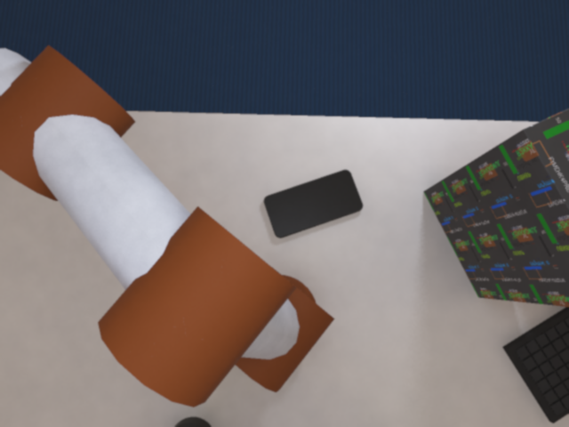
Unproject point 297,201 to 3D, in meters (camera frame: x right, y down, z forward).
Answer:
(0.022, -0.020, 0.689)

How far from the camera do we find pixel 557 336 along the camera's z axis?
0.645 meters

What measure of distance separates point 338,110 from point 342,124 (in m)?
0.779

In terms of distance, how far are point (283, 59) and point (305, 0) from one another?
0.827ft

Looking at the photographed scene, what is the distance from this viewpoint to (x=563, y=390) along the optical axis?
63.2 cm

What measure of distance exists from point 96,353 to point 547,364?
718mm

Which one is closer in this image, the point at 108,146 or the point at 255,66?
the point at 108,146

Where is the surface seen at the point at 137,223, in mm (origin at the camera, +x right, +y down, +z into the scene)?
(-104, 7, 288)

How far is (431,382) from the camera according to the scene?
2.135ft

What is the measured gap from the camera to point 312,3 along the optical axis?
152.8 centimetres

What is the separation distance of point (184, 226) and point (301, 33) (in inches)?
55.46

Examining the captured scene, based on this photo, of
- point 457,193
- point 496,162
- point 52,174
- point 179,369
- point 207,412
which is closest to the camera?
point 179,369

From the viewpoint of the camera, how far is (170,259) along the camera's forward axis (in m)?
0.266

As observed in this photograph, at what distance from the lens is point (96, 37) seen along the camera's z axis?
4.949ft

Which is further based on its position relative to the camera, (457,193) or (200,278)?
(457,193)

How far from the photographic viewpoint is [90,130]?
335 millimetres

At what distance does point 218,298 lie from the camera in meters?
0.254

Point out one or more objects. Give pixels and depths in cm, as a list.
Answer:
- phone [313,204]: 68.8 cm
